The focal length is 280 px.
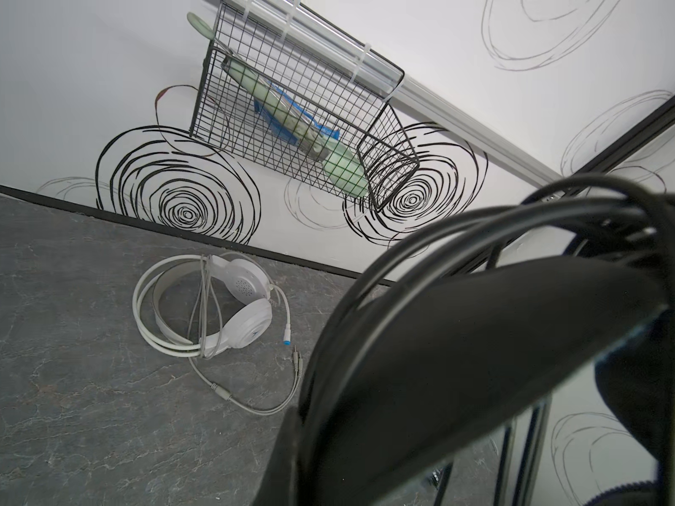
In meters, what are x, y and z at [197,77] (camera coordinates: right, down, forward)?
(-0.216, -0.251, 0.415)

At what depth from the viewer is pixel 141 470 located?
33.0 cm

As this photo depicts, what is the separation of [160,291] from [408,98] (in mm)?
506

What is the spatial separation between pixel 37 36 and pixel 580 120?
901 mm

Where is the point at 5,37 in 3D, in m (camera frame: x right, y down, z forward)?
(-0.441, -0.268, 0.333)

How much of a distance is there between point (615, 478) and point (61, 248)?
1043 mm

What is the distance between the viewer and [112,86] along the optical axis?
39.7cm

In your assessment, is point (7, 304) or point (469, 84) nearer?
point (7, 304)

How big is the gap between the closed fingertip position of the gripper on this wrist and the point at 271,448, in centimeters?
41.9

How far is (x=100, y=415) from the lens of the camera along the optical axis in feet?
1.102

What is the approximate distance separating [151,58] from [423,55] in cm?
40.5

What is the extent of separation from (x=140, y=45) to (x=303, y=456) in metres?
0.516

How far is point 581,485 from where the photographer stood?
0.594 metres

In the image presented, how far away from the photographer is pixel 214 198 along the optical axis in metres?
0.572

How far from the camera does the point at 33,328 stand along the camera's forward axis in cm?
34.6

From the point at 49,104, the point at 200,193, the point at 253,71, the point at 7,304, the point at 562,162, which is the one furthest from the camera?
the point at 562,162

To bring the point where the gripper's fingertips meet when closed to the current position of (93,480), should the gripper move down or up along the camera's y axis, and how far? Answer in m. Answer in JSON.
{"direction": "down", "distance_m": 0.200}

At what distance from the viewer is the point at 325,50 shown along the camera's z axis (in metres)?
0.387

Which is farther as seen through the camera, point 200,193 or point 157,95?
point 200,193

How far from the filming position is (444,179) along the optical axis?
2.135ft

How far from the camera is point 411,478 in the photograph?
5.2 cm

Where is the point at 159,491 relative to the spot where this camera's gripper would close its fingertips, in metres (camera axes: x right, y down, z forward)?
(-0.215, 0.228, 0.236)

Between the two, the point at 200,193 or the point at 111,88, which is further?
the point at 200,193

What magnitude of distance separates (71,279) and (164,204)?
208mm

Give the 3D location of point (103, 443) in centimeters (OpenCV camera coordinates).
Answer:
(-29.7, 22.5, 32.3)

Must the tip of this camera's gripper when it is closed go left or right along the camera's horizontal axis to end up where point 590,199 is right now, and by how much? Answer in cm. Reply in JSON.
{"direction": "right", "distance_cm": 7.9}

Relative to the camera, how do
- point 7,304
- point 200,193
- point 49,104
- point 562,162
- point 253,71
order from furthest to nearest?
1. point 562,162
2. point 200,193
3. point 49,104
4. point 7,304
5. point 253,71
